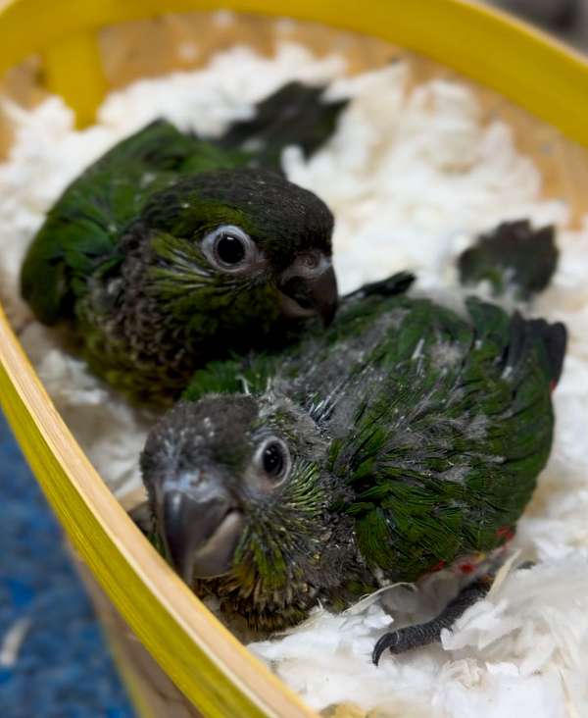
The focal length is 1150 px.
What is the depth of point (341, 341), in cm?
27.7
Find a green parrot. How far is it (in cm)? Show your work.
Pixel: (355, 459)
Edge pixels: (161, 547), (561, 365)
Size in the image = sqrt((561 - 161)^2 + (547 - 365)^2) = 439 px
Physical size ≈ 9.5 cm
Distance from the camera = focal length * physical size / size in the image = 1150 * 9.5 / 439 = 24.9 cm
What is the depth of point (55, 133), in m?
0.368
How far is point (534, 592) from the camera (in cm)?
26.2
